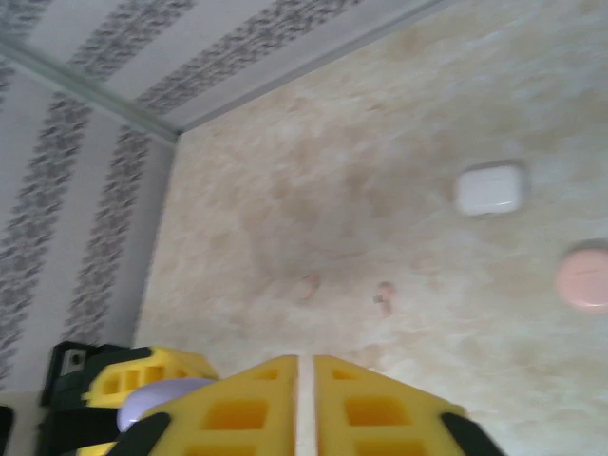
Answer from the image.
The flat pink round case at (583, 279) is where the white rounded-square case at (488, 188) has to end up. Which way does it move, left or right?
right
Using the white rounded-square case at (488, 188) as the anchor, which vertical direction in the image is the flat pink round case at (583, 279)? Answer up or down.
down
